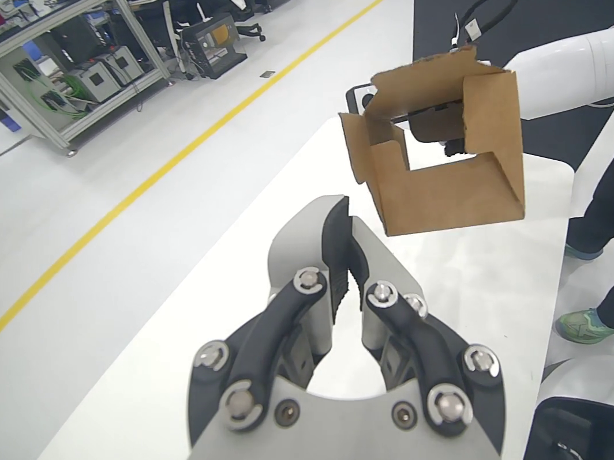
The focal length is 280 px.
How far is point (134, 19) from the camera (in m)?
2.270
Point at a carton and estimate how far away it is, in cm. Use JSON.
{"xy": [446, 202], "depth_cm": 16.1}
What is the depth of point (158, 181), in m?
1.804
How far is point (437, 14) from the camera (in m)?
0.941
